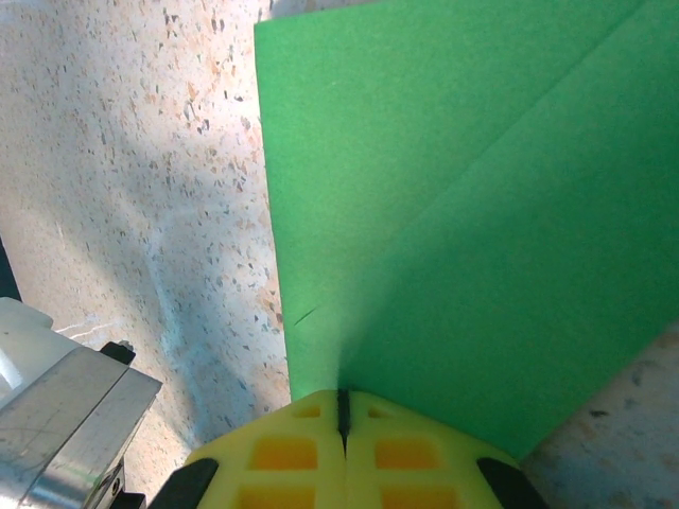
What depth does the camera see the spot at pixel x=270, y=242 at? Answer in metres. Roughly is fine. 0.10 m, roughly.
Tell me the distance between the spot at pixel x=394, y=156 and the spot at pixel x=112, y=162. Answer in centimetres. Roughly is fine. It's about 14 cm.
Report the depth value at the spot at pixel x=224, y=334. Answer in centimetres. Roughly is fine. 13 cm or so.
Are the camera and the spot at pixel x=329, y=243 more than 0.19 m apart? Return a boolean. False
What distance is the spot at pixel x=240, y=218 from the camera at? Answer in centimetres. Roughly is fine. Maybe 11 cm.
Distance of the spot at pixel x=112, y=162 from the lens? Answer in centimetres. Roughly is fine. That's 16 cm.
